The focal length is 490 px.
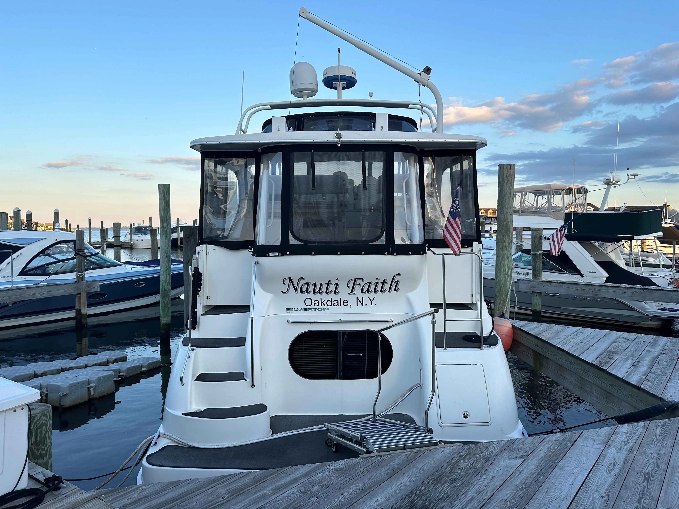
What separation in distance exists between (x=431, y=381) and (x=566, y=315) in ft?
39.8

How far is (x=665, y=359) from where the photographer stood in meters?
6.14

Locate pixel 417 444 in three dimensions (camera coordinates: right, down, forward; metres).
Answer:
(0.54, 1.32, 3.43)

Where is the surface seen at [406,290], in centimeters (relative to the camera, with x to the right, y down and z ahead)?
(69, 37, 508)

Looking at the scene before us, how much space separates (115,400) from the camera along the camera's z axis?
8469 mm

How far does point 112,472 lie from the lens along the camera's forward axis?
607 centimetres

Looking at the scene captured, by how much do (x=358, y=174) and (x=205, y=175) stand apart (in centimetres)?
181

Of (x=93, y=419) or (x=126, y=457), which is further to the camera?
(x=93, y=419)

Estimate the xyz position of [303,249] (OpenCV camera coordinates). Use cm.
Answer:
(-35, -5, 487)

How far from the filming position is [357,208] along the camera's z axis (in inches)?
198

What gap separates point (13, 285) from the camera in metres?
11.6

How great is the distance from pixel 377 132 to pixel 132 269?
527 inches

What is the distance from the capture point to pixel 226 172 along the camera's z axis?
18.6 ft

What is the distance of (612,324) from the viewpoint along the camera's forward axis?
562 inches

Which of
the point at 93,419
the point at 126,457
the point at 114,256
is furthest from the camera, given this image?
the point at 114,256

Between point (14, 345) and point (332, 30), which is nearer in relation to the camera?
point (332, 30)

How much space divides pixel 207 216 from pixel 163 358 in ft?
21.7

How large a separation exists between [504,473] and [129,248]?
4790 centimetres

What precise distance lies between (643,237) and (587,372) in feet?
34.0

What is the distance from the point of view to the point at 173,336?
13719mm

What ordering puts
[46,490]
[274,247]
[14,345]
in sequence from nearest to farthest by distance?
[46,490] → [274,247] → [14,345]

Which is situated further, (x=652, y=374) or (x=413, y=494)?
(x=652, y=374)

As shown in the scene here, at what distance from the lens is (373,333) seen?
4.95m
